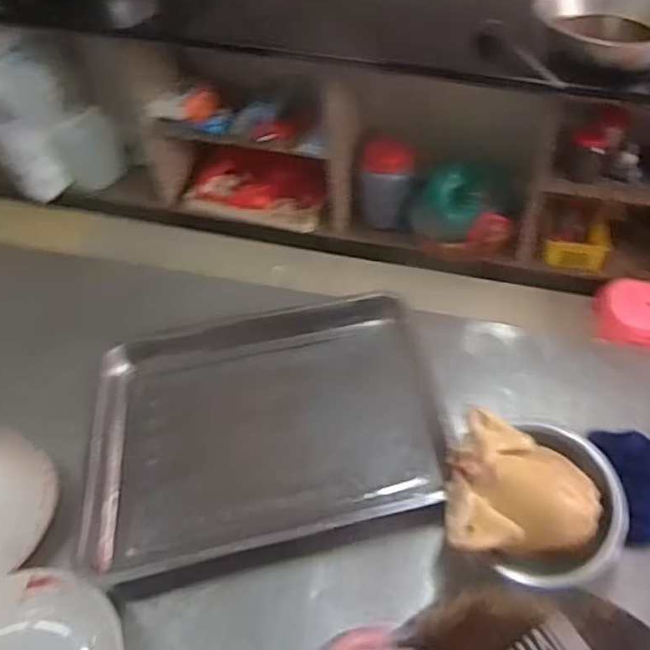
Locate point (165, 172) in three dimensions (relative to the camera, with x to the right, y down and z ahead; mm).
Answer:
(-546, -551, 2301)

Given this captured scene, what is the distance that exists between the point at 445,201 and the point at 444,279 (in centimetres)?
26.2

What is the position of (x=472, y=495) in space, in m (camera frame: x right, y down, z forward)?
(0.156, 0.170, 0.671)

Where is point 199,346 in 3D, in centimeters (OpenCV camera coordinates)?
(-18.3, 2.3, 103.9)

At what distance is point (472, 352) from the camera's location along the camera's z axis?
3.083 ft

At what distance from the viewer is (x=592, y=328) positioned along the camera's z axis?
195.6 centimetres

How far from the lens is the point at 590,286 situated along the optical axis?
208.9 cm

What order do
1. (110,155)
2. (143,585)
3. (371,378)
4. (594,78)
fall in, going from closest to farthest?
(143,585) < (371,378) < (594,78) < (110,155)

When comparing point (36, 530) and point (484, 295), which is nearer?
point (36, 530)

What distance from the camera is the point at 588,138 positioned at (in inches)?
74.83

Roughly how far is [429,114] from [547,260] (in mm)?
643

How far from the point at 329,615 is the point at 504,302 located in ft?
4.819

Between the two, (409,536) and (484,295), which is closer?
(409,536)

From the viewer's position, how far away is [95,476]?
0.862 metres

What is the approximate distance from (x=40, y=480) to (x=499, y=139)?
172.1 centimetres

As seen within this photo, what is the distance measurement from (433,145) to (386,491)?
157.8 centimetres

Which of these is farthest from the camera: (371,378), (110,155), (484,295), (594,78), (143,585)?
(110,155)

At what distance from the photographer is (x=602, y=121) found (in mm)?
1848

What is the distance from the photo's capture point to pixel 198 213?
95.60 inches

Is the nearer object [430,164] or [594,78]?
[594,78]

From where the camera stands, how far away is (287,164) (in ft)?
7.555

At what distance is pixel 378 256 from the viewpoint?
2.345 meters

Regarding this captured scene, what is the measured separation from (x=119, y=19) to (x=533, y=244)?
5.294ft
